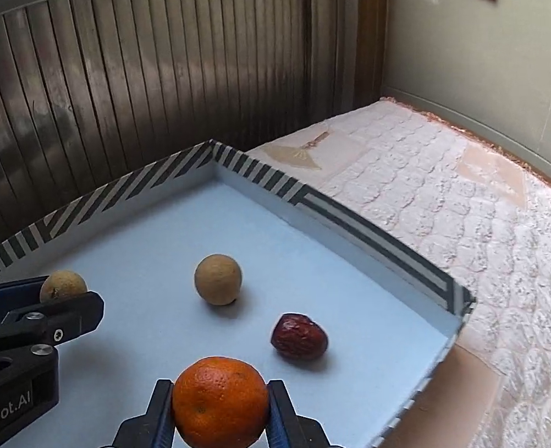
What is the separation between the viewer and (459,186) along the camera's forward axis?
1.092 feet

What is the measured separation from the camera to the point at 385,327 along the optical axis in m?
0.18

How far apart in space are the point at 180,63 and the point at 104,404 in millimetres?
371

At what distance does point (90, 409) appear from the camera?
125 millimetres

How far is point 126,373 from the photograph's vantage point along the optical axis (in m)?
0.14

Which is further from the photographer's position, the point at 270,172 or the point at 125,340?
the point at 270,172

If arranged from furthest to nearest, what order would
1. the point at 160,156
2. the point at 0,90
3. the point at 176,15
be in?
the point at 160,156
the point at 176,15
the point at 0,90

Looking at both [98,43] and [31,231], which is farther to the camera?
[98,43]

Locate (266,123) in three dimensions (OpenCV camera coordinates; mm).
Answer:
(-9, -169, 552)

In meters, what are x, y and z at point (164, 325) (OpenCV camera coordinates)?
(-0.059, 0.054, 0.169)

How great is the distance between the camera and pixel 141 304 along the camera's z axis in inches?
7.06

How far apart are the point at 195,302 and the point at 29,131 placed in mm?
238

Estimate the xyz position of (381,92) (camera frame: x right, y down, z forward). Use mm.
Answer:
(255, -317, 731)

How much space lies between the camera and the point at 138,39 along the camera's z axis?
31.0 cm

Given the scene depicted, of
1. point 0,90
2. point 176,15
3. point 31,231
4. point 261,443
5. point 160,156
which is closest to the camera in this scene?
point 261,443

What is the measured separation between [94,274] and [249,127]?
0.38 metres

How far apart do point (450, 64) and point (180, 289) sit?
2.356 ft

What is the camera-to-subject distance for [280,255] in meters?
0.22

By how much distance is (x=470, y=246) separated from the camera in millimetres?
249

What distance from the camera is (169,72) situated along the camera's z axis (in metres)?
0.36

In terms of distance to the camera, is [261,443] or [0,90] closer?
[261,443]

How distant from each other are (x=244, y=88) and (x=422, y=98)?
1.421 feet

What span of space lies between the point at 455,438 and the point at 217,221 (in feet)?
0.68
